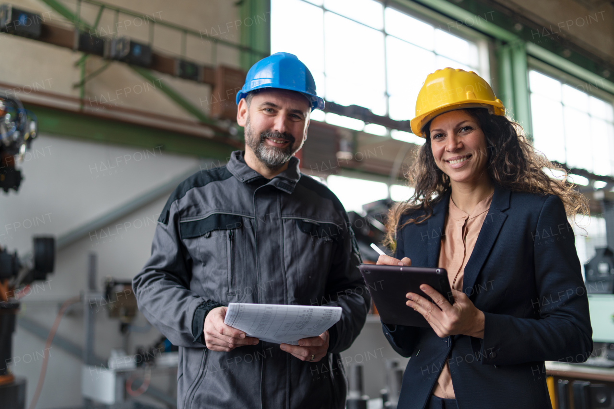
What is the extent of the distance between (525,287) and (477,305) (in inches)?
5.1

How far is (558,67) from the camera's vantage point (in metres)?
11.3

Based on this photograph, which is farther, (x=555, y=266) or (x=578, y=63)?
(x=578, y=63)

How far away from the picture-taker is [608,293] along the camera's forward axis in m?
3.14

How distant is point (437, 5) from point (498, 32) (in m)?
1.76

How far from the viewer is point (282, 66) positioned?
1.56m

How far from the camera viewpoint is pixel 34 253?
10.9 feet

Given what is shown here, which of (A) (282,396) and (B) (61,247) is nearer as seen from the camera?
(A) (282,396)

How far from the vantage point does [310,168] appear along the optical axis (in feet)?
20.8

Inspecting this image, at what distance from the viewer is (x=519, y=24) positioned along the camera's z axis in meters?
9.30

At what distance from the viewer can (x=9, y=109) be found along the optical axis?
2508mm

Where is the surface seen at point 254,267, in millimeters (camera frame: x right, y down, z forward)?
(-166, 200, 1467)

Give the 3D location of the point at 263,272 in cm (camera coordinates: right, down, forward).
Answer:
(-14, 21, 146)

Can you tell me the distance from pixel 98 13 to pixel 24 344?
11.7 ft

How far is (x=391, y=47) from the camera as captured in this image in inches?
337

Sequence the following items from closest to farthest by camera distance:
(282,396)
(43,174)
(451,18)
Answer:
(282,396) < (43,174) < (451,18)

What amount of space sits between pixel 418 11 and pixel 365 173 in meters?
3.62

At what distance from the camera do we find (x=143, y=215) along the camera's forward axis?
17.2 feet

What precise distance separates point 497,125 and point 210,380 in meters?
1.15

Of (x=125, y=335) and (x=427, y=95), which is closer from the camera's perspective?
(x=427, y=95)

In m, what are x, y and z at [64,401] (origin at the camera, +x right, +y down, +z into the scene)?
(-2.27, 1.85, 4.34)

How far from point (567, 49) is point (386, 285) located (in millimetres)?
11316

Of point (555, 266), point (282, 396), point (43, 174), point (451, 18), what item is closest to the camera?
point (555, 266)
